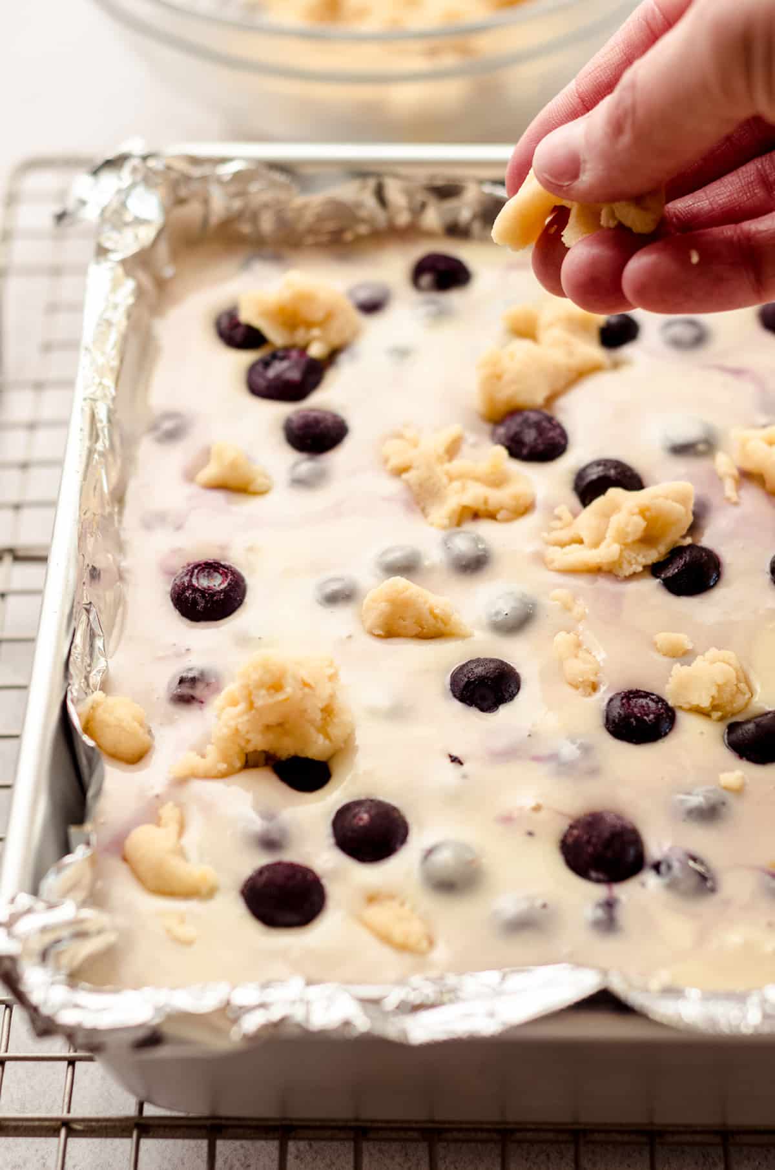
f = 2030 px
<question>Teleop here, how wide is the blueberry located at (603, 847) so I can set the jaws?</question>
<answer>15mm</answer>
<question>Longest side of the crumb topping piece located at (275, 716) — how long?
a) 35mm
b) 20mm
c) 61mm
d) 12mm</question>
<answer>a)</answer>
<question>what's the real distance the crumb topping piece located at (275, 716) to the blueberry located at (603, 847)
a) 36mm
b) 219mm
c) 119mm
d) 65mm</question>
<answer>d)</answer>
